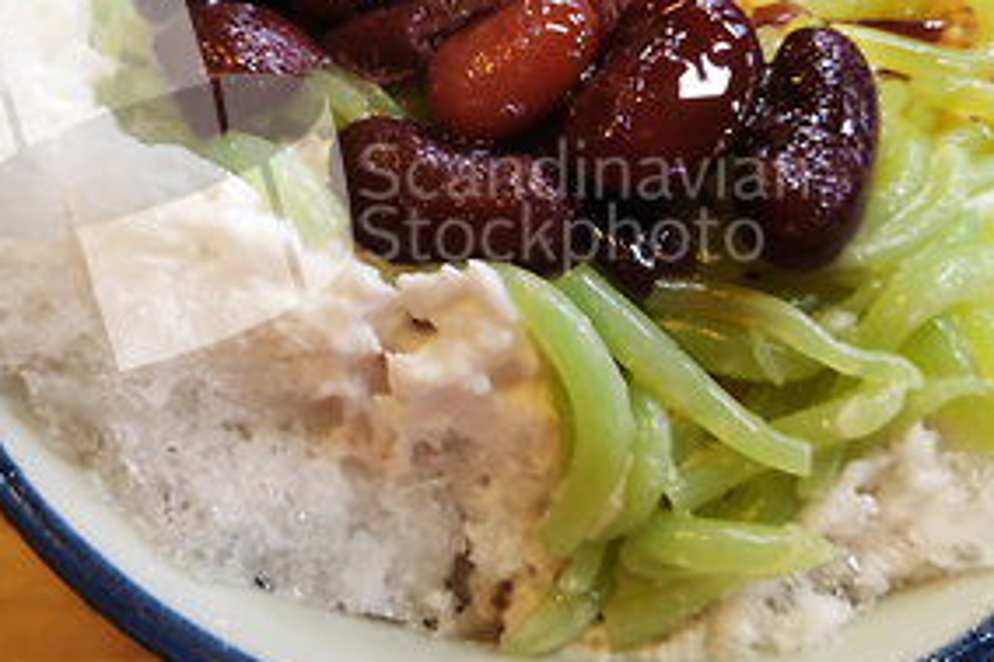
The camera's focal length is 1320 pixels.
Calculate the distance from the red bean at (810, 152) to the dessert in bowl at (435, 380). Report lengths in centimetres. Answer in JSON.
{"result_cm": 4.3}
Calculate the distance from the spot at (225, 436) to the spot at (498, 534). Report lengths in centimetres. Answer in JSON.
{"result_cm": 3.0}
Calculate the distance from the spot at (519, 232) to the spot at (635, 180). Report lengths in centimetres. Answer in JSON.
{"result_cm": 1.3}
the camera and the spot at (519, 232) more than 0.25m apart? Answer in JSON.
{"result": false}
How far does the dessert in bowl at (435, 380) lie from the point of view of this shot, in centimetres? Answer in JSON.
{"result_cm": 12.4}
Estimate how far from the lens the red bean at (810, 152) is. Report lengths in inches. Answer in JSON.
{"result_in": 5.1}
